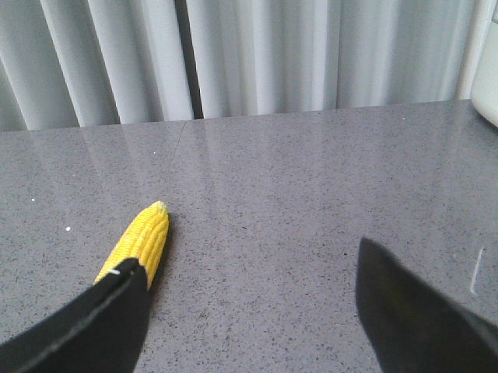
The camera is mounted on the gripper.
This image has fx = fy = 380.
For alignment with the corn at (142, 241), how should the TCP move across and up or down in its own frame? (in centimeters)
Shift 11.4 cm to the left and 13.4 cm down.
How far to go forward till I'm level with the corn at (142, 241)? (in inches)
10.1 in.
